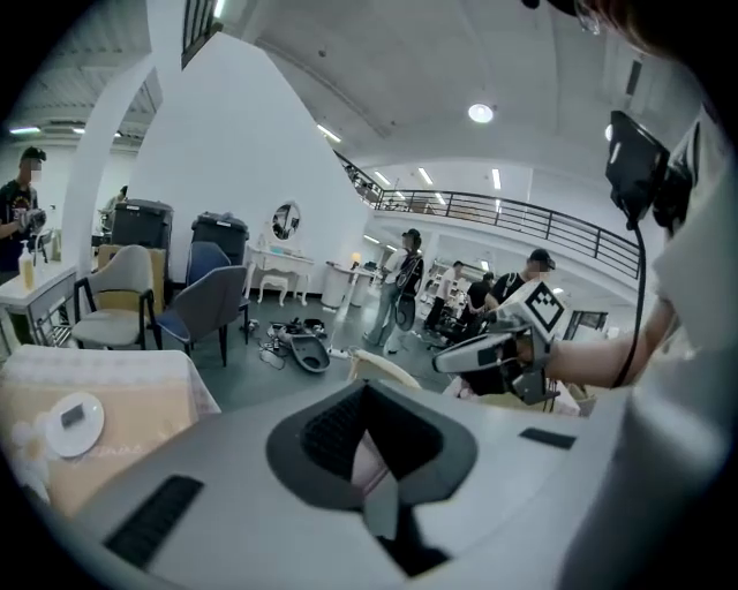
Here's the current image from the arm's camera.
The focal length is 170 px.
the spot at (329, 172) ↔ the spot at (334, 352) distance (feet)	10
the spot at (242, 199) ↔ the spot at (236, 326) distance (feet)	5
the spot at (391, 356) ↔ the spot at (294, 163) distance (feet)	10
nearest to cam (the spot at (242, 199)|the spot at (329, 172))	spot at (242, 199)
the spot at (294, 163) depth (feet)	7
